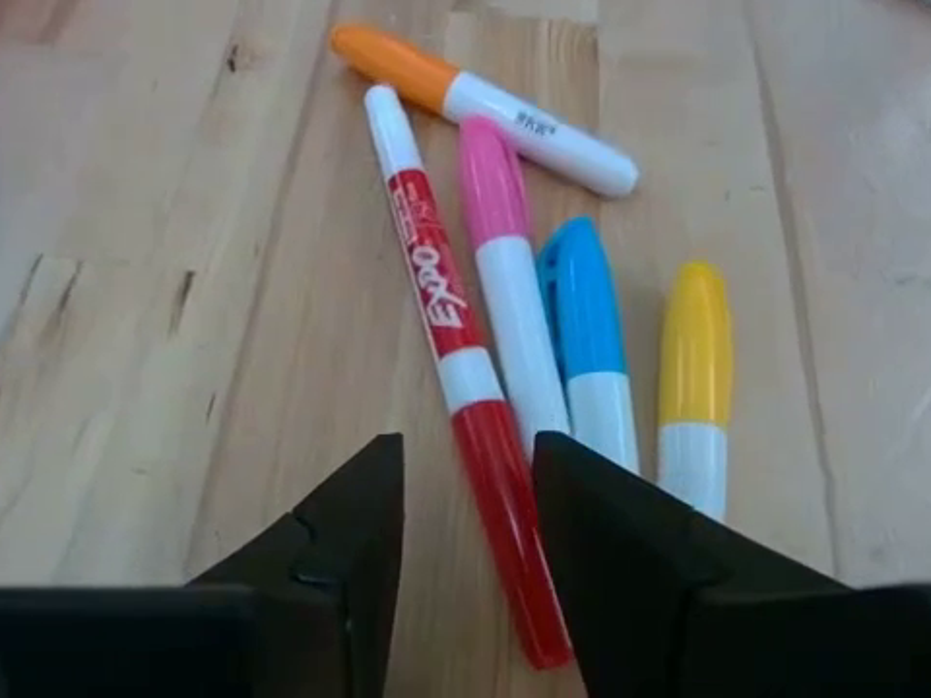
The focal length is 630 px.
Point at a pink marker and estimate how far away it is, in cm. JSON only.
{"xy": [493, 183], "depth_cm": 14.2}
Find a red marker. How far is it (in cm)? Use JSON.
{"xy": [483, 423], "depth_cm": 11.8}
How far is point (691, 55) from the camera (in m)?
0.176
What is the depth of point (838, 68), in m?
0.173
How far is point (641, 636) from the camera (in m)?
0.069
